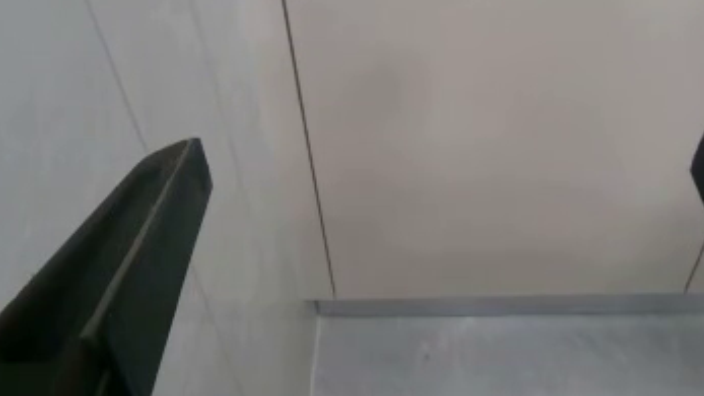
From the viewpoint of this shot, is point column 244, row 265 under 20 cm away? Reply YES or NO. NO.
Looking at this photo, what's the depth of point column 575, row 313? About 82.0 cm.
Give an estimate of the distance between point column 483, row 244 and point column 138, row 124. About 43.1 cm.
